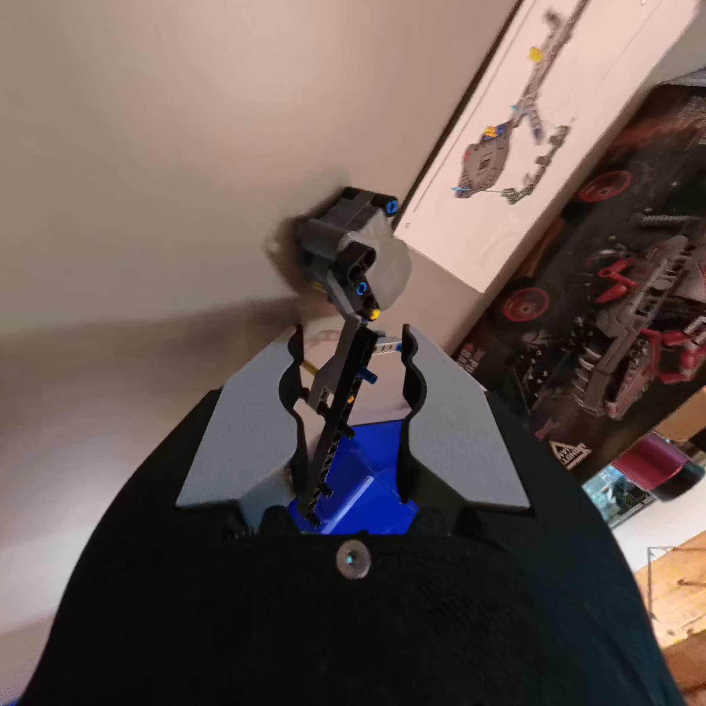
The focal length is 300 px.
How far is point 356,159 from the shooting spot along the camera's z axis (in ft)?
0.39

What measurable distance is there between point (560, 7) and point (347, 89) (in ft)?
0.35

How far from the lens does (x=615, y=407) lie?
207 mm

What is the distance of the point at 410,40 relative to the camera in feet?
0.34

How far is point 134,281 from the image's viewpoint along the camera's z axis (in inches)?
3.97

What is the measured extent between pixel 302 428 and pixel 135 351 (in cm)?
8.3

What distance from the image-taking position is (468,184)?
6.24 inches

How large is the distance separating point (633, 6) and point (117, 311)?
0.27m

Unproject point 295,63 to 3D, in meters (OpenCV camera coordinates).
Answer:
(-0.017, -0.087, 0.090)

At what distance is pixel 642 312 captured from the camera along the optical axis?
20.0 centimetres

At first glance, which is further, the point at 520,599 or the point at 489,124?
the point at 489,124

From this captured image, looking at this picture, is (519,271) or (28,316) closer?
(28,316)

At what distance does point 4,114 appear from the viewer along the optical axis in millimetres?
66

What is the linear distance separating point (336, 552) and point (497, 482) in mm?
38

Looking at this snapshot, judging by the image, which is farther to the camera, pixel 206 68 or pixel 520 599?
pixel 206 68

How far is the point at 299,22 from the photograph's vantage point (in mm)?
84

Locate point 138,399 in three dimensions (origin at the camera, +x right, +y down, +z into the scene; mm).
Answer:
(-94, 21, 130)
